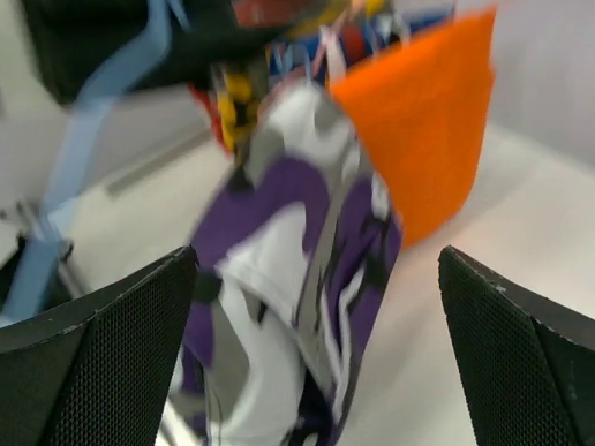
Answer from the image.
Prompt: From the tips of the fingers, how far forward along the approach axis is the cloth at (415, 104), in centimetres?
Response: 30 centimetres

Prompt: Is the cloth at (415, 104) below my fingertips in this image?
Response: no

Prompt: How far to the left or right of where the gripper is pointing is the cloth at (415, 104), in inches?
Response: right 4 inches

